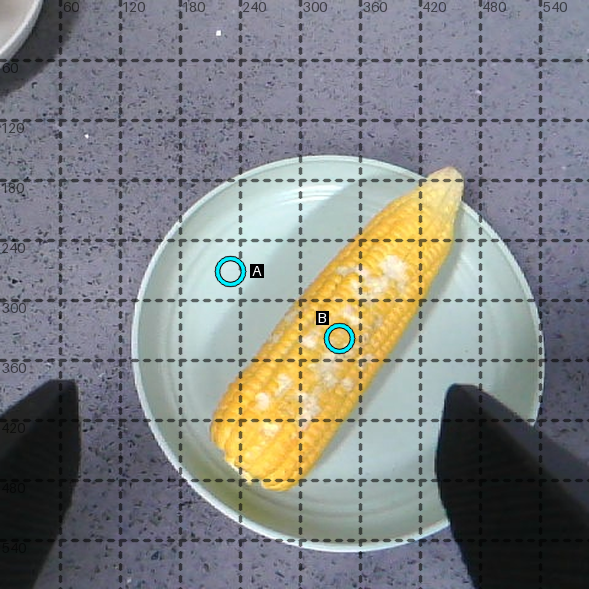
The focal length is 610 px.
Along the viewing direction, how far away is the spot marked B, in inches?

I'd estimate 10.1in.

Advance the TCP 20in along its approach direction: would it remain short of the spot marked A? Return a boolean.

False

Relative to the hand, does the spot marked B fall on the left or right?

The answer is right.

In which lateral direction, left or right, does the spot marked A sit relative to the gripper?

Left, no doubt.

